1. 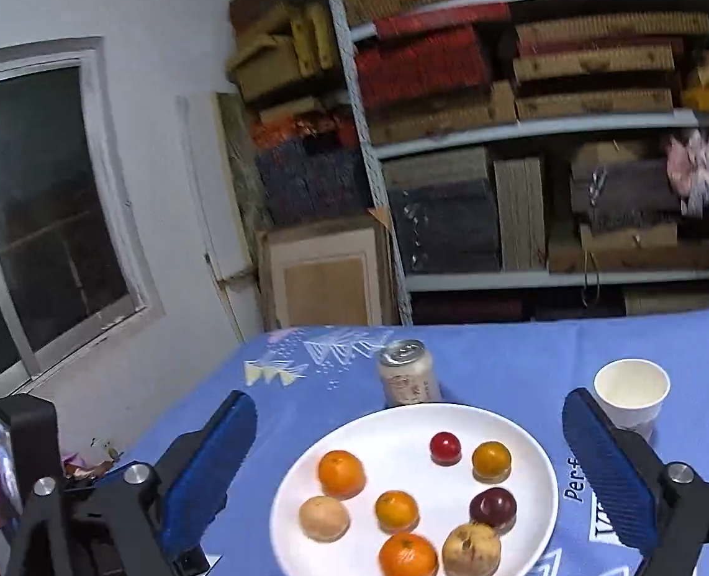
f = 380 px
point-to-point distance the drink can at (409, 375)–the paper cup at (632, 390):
23.6 cm.
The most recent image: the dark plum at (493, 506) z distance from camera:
25.2 cm.
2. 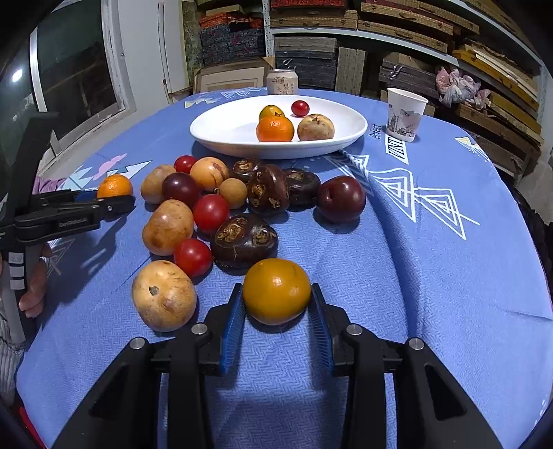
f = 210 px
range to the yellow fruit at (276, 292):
10.2 cm.
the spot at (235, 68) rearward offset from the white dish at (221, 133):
79.8 cm.
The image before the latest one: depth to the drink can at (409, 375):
41.0 cm.
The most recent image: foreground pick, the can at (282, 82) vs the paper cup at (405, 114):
The paper cup.
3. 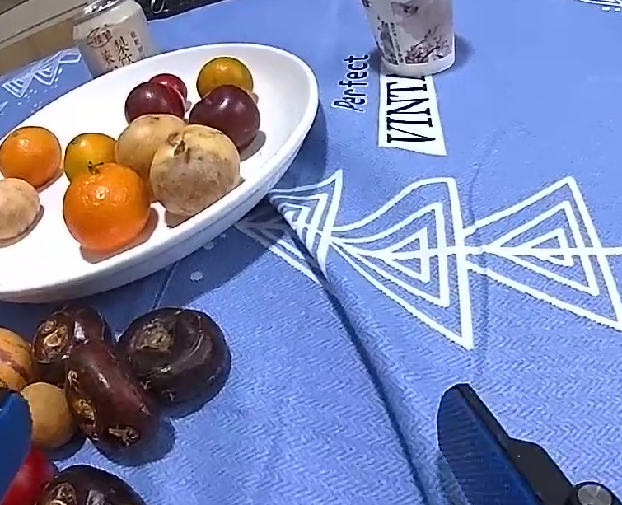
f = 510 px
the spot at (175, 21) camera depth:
52.3 cm.
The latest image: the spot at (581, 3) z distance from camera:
36.1 cm.
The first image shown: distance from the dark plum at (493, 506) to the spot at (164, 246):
147.0 cm.
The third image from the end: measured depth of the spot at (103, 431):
113.6 cm.
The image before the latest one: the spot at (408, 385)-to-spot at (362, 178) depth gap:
15.9 cm.
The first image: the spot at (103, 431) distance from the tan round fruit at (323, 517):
129.1 cm.
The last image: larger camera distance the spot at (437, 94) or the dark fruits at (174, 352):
The spot at (437, 94).
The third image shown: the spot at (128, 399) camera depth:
15.6 cm.
